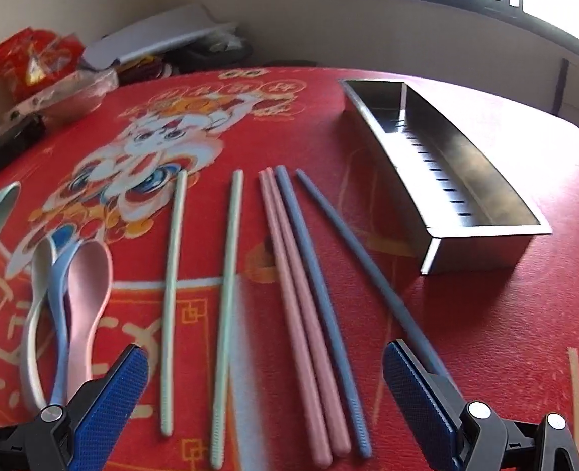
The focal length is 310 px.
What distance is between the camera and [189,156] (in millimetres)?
309

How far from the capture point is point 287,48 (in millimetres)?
1140

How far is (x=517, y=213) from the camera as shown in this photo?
6.94 inches

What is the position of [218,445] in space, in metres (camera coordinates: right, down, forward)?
(-0.030, 0.093, 0.113)

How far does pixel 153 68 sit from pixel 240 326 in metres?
0.945

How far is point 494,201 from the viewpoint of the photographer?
8.07 inches

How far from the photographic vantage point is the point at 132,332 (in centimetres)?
16.1

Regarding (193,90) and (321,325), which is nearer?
(321,325)

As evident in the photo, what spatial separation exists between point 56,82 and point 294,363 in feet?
3.053

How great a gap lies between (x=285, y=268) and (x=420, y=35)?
1.240 m

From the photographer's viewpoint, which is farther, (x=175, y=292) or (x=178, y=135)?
(x=178, y=135)

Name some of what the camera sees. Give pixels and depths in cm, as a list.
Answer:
- chopsticks (303, 304): 16.5 cm

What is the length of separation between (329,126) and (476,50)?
43.65 inches

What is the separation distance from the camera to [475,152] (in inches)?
8.83

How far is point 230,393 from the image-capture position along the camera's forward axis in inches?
5.31

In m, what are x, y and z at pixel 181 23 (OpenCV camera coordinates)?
(-0.406, -0.871, 0.990)

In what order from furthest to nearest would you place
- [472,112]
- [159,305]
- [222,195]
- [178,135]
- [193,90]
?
[193,90] > [472,112] > [178,135] > [222,195] > [159,305]

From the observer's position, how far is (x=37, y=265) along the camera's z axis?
0.188 meters
